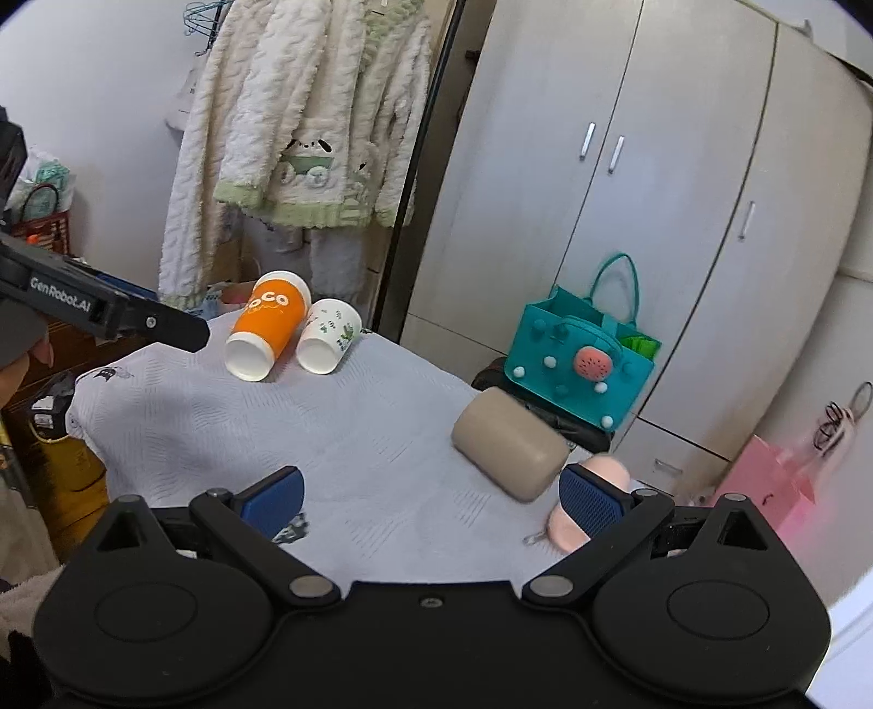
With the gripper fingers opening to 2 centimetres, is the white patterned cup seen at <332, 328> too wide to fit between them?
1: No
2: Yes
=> 2
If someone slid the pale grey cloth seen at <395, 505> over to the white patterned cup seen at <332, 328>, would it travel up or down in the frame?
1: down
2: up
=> 2
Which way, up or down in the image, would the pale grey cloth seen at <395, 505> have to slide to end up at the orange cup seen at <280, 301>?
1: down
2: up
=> 2
